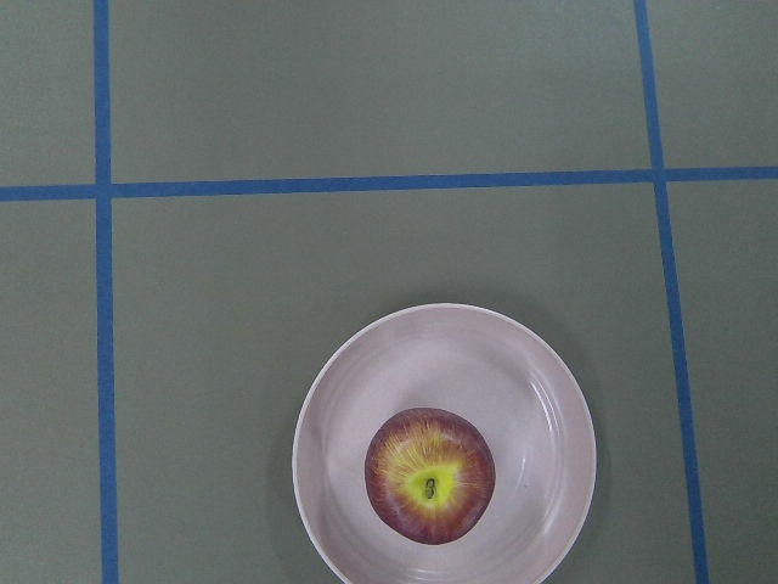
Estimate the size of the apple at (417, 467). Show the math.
Actual size: about 7.6 cm
Edge pixels: (371, 441), (486, 507)
Size in the image = sqrt((486 - 371)^2 + (507 - 441)^2) = 133 px
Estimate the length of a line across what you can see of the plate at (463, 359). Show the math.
Actual size: about 20.2 cm
Edge pixels: (294, 444), (595, 444)
Size in the image = 595 - 294 = 301 px
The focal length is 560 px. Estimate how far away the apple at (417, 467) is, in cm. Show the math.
Depth = focal length * actual size / size in the image = 560 * 7.6 / 133 = 32.0 cm
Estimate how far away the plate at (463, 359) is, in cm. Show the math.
Depth = focal length * actual size / size in the image = 560 * 20.2 / 301 = 37.6 cm
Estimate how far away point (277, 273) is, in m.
0.396
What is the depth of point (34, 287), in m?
0.378
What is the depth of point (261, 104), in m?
0.406
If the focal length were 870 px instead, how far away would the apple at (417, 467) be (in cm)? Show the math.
Depth = focal length * actual size / size in the image = 870 * 7.6 / 133 = 49.7 cm
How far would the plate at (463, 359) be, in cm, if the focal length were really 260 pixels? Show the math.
Depth = focal length * actual size / size in the image = 260 * 20.2 / 301 = 17.4 cm
